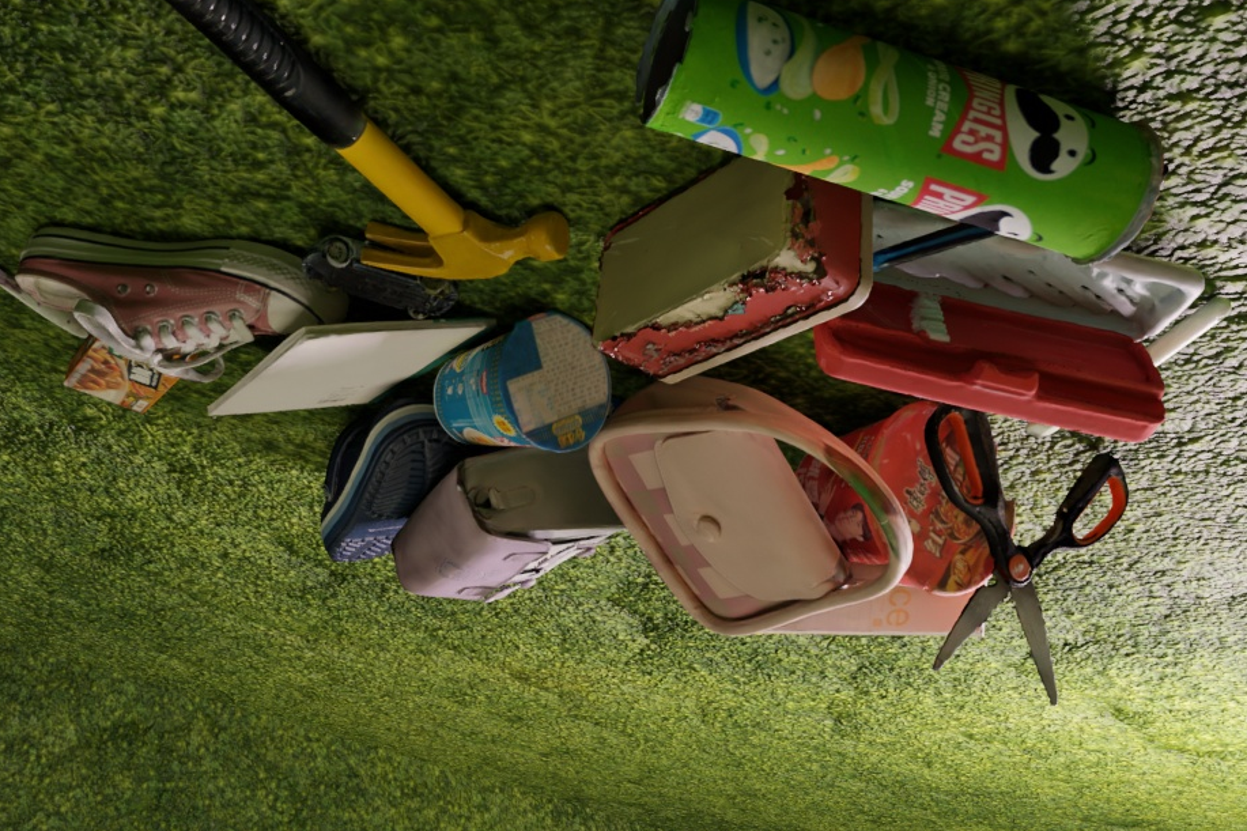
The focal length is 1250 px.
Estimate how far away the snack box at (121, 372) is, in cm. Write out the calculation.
Edges: (72, 357), (159, 399)
Physical span across the line of sight ≈ 8.1 cm
Span in the image = sqrt((159 - 72)^2 + (399 - 357)^2) = 97 px
Depth = focal length * physical span / span in the image = 1250 * 8.1 / 97 = 104.4 cm
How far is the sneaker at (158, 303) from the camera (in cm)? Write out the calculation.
Edges: (11, 293), (343, 318)
Physical span across the line of sight ≈ 23.4 cm
Span in the image = sqrt((343 - 11)^2 + (318 - 293)^2) = 333 px
Depth = focal length * physical span / span in the image = 1250 * 23.4 / 333 = 87.8 cm
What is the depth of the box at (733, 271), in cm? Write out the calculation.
Edges: (593, 326), (873, 211)
Physical span across the line of sight ≈ 16.9 cm
Span in the image = sqrt((873 - 593)^2 + (326 - 211)^2) = 303 px
Depth = focal length * physical span / span in the image = 1250 * 16.9 / 303 = 69.7 cm
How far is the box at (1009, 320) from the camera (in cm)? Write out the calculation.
Edges: (812, 332), (1163, 405)
Physical span across the line of sight ≈ 20.3 cm
Span in the image = sqrt((1163 - 812)^2 + (405 - 332)^2) = 359 px
Depth = focal length * physical span / span in the image = 1250 * 20.3 / 359 = 70.7 cm
